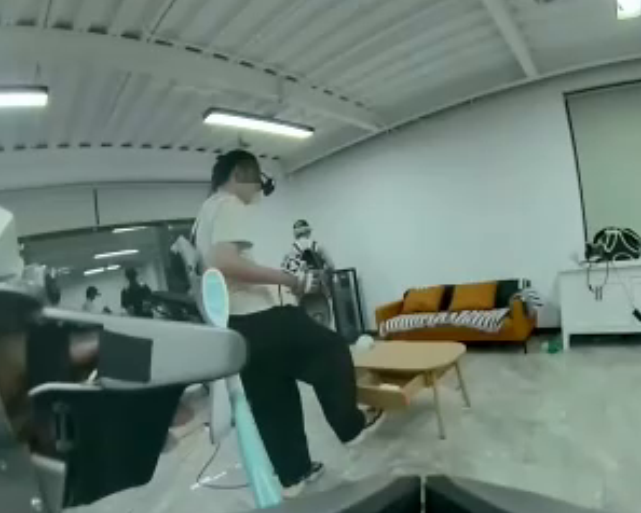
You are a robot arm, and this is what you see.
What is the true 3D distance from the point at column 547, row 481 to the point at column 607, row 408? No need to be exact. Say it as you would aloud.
Seventy-nine centimetres.

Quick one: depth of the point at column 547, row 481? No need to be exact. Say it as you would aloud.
Ninety-six centimetres.

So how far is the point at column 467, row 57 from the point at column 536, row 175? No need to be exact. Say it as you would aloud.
One hundred forty-three centimetres.

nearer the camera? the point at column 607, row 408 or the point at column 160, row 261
The point at column 607, row 408.

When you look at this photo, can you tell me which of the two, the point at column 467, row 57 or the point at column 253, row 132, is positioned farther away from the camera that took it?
The point at column 253, row 132.

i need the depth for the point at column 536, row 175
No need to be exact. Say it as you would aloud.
Three hundred one centimetres.

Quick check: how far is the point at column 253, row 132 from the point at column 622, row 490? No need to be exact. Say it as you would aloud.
Four hundred eighty-nine centimetres.

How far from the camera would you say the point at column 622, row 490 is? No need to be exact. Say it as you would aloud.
Seventy-two centimetres.

